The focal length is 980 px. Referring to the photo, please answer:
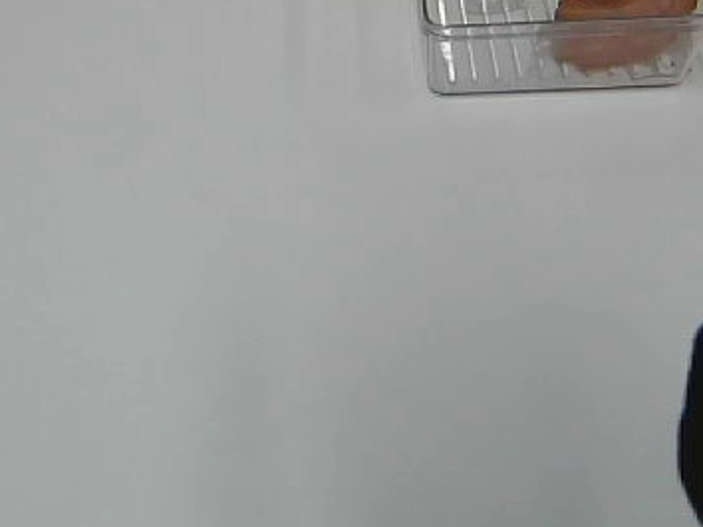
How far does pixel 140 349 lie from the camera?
15.61 inches

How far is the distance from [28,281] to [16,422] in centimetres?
6.3

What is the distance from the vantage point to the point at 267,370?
0.391 metres

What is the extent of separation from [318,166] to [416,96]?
0.207 ft

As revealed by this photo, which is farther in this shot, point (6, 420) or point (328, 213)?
point (328, 213)

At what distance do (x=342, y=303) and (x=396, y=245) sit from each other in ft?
0.120

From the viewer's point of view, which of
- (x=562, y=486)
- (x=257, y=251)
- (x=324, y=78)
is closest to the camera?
(x=562, y=486)

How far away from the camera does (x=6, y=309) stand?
1.333 feet

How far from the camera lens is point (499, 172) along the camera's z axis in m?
0.446

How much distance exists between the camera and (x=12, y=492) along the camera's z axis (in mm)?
365

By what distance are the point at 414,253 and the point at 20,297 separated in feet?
0.546

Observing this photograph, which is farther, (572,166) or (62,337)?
(572,166)

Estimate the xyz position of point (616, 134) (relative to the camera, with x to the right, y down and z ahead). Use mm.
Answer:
(123, -60, 459)

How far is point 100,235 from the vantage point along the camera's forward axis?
42.6 centimetres

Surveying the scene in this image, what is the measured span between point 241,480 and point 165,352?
0.061 m

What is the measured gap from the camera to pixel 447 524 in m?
0.360

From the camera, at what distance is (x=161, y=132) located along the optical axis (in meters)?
0.459

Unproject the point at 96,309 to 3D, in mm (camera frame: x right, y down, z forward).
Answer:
(-105, 19, 406)

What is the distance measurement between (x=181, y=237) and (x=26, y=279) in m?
0.067

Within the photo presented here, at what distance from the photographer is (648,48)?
0.459 meters

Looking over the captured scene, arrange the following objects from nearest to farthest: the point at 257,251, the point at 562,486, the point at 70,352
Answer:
1. the point at 562,486
2. the point at 70,352
3. the point at 257,251

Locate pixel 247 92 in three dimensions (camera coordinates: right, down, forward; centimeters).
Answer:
(-5.1, -8.3, 47.2)

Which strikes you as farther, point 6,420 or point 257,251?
point 257,251
